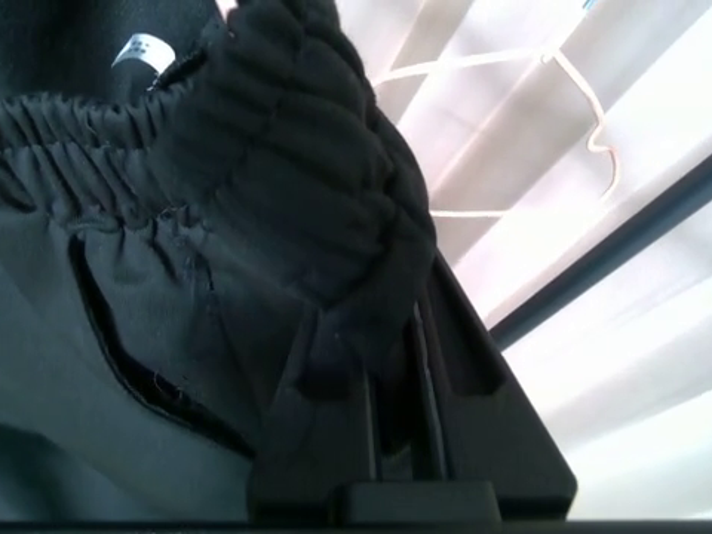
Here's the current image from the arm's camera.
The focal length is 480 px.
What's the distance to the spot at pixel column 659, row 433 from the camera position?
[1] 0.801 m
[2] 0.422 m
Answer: 1
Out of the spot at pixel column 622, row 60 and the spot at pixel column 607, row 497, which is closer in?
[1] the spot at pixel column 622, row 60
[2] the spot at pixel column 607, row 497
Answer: 1
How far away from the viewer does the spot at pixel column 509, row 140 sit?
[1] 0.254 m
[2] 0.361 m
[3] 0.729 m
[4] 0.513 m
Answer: 3
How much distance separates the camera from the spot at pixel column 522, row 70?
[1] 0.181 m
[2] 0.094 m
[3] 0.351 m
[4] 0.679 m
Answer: 4
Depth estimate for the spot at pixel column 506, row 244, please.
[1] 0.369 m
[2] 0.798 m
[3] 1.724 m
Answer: 2
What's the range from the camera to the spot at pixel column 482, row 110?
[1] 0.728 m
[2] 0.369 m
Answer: 1
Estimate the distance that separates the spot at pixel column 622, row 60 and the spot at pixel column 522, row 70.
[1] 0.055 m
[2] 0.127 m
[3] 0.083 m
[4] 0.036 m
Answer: 2
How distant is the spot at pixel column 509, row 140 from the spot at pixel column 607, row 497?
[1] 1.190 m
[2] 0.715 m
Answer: 2
